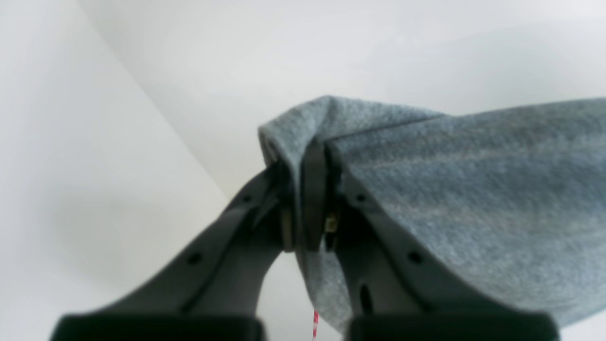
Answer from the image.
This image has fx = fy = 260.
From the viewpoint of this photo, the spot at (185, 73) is 49.8 cm away.
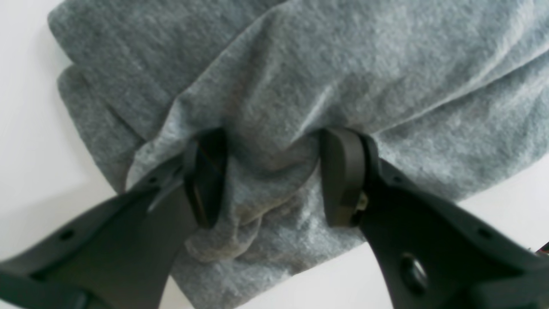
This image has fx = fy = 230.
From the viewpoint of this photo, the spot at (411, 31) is 8.7 cm away.
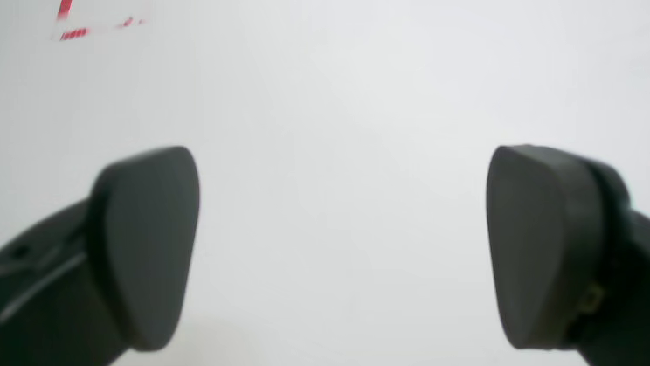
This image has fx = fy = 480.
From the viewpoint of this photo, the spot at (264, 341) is 20.7 cm away.
